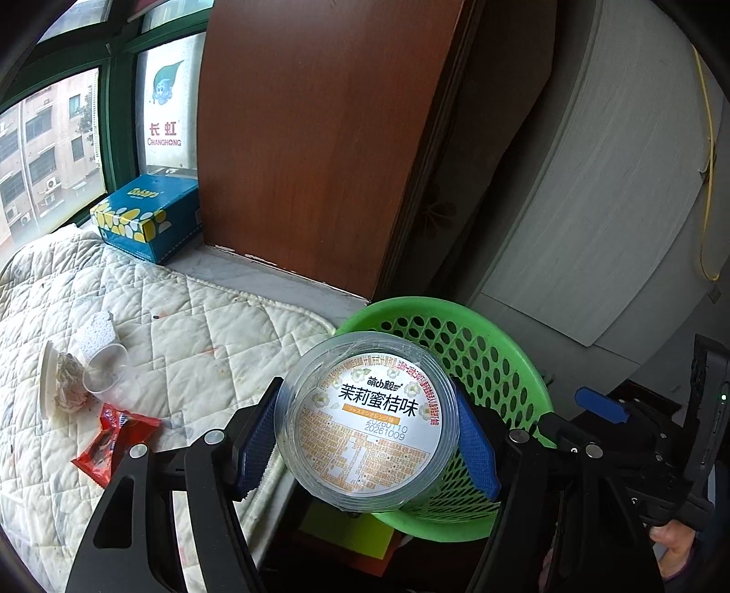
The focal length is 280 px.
<question>Tell me how far it is between the plastic tub at (365, 426) and pixel (355, 124). In centimetres, please.</question>
<answer>27.3</answer>
<question>Tell me how far it is between pixel (342, 439) and pixel (424, 465). In centimetres, please.</question>
<answer>3.2</answer>
<question>Tell me how far it is between pixel (268, 527) and pixel (203, 362). In centimetres, please.</question>
<answer>18.8</answer>
<question>Tell me how far it is between pixel (346, 424) and pixel (253, 269). In centimetres, please.</question>
<answer>35.6</answer>
<question>Between pixel (346, 424) and pixel (355, 124), which is at greater depth?</question>
<answer>pixel (355, 124)</answer>
